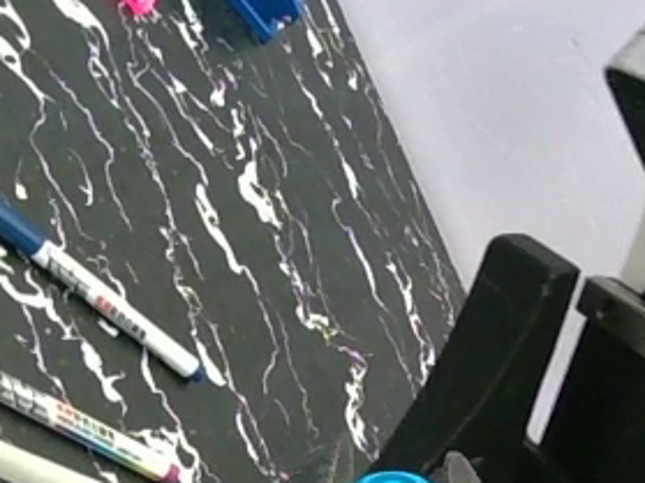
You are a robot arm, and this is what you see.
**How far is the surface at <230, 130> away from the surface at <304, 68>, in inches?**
I'd say 5 inches.

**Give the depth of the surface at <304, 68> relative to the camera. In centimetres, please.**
Maybe 67 centimetres.

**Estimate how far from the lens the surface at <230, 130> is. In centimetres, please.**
Roughly 55 centimetres.

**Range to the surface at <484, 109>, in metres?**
About 0.76 metres from the camera.

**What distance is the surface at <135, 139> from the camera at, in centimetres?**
The depth is 48 centimetres.

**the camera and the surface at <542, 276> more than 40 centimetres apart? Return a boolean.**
false

